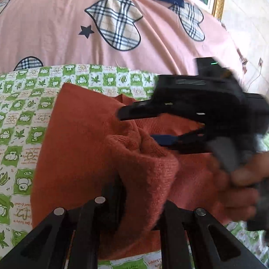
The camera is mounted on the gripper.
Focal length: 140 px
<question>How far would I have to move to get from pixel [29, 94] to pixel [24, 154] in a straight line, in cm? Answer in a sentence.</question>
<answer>The straight-line distance between pixel [29, 94] and pixel [24, 154] is 19.2 cm.</answer>
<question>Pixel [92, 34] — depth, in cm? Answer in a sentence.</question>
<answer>From where the picture was taken, pixel [92, 34] is about 30.9 cm away.</answer>
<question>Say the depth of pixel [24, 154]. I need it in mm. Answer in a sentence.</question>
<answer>Along the camera's viewing axis, pixel [24, 154] is 170 mm out.</answer>
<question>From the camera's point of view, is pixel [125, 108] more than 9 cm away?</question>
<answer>yes</answer>
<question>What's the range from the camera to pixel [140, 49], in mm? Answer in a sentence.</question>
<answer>The z-distance from the camera to pixel [140, 49] is 381 mm.</answer>
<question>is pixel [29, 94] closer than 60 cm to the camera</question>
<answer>yes</answer>
